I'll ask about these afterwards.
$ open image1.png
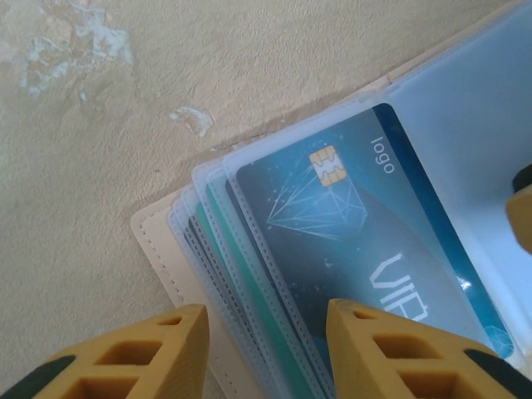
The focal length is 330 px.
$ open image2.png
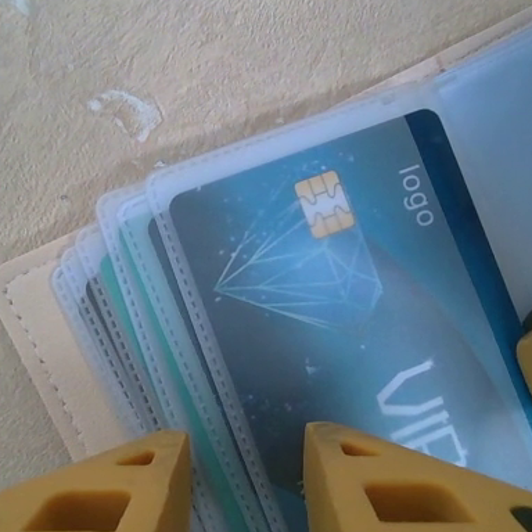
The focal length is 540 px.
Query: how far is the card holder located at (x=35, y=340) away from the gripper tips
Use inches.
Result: Approx. 2 inches.
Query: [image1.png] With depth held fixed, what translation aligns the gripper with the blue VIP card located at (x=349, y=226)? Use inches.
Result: Right: 1 inch, up: 1 inch.
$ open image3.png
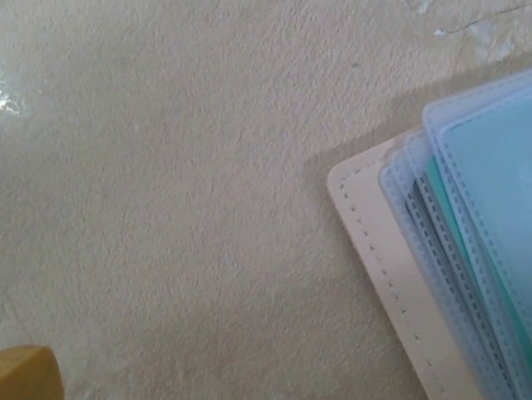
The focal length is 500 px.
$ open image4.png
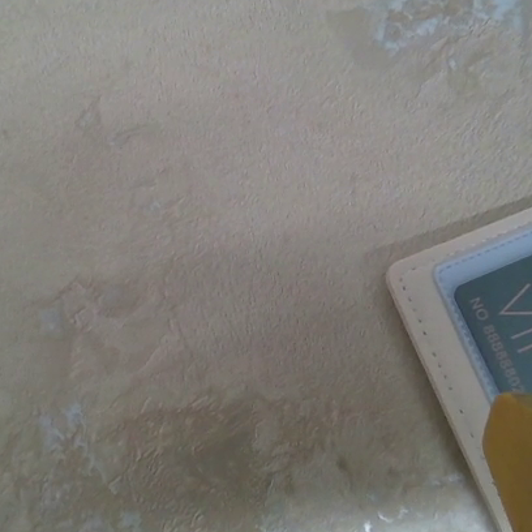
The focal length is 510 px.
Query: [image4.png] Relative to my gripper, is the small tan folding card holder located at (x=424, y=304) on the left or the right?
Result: Right.
